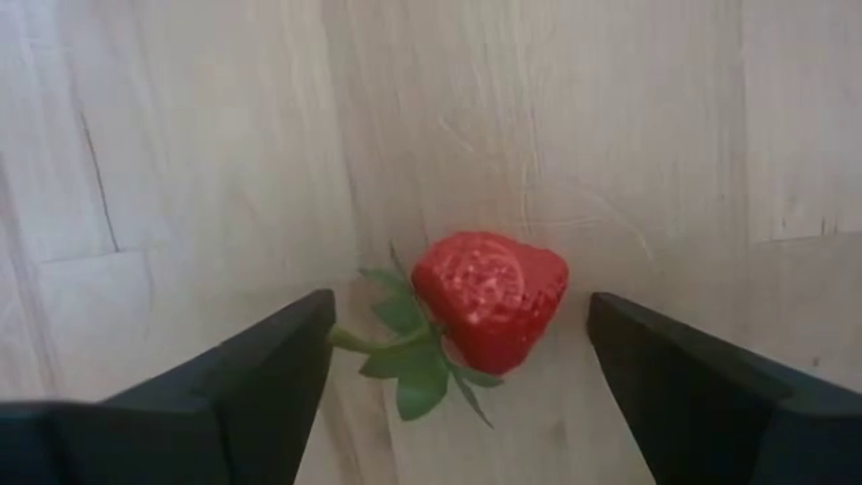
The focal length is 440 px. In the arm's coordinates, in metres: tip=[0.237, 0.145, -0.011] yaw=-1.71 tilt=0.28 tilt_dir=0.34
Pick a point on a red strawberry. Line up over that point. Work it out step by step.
Red strawberry: at (488, 299)
Spot straight below the gripper: (471, 315)
Error right in the picture ≈ 0.004 m
Error up in the picture ≈ 0.009 m
Picture right, in the arm's axes = (cos(yaw), sin(yaw)) = (cos(-1.71), sin(-1.71)) = (-0.139, -0.990)
Picture up, in the arm's axes = (-sin(yaw), cos(yaw)) = (0.990, -0.139)
Move = error right × picture right + error up × picture up = 0.004 × (-0.139, -0.990) + 0.009 × (0.990, -0.139) = (0.008, -0.005) m
Goal = tip + move = (0.237, 0.145) + (0.008, -0.005) = (0.245, 0.140) m
Distance to move = √(0.008² + (-0.005)²) = 0.009 m
Lined up before the move (within 0.02 m)? 0.009 < 0.02, so yes
